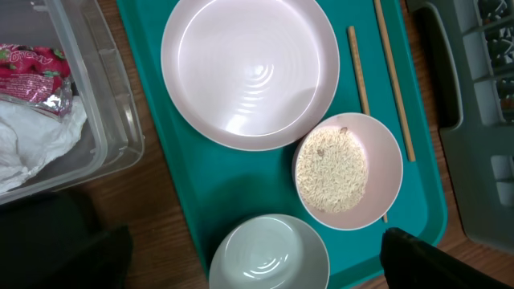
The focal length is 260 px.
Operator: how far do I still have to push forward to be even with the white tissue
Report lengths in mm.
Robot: 146
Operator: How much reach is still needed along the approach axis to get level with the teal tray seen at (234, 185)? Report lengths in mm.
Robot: 170
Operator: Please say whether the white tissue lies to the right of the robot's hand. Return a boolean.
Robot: False
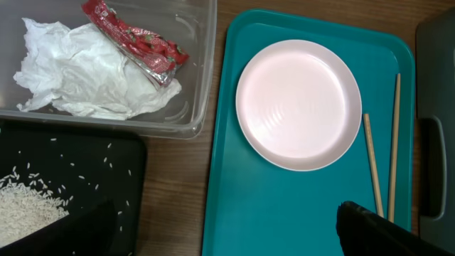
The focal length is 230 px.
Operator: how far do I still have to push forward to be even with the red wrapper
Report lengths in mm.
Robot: 227
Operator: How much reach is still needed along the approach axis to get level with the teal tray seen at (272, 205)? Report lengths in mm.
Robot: 175
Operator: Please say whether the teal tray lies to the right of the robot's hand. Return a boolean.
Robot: True
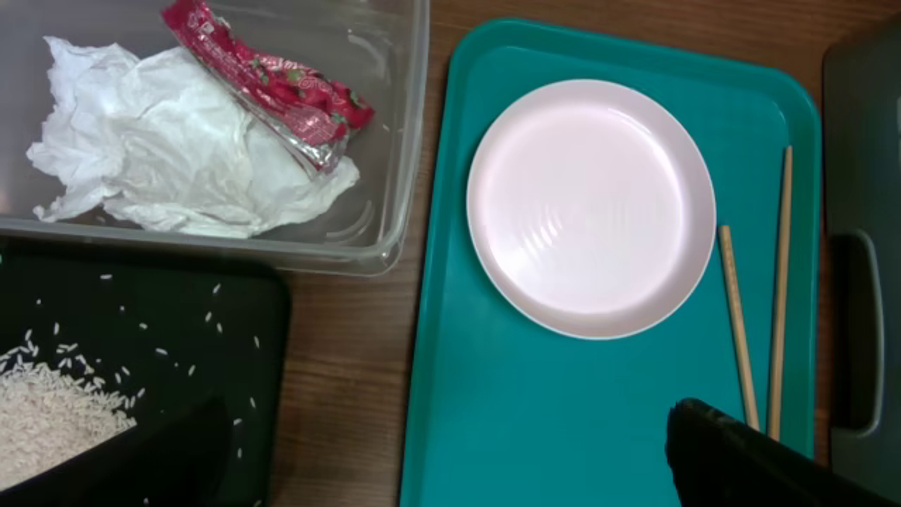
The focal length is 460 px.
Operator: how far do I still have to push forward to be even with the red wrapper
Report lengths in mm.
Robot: 228
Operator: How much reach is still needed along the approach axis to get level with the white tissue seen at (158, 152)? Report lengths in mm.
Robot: 207
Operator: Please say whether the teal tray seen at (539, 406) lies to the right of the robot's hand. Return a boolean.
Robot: True
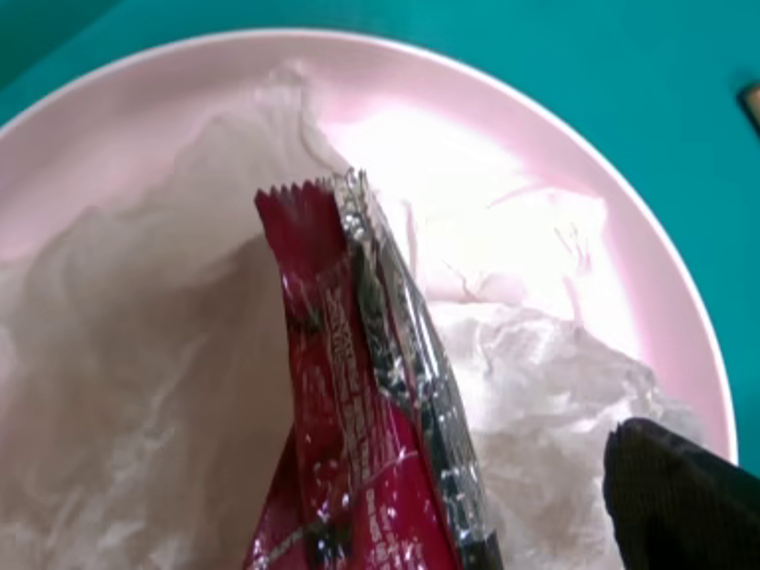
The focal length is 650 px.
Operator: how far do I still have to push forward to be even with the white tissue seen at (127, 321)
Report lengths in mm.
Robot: 43
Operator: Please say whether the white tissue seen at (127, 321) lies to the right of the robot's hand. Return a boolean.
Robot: False
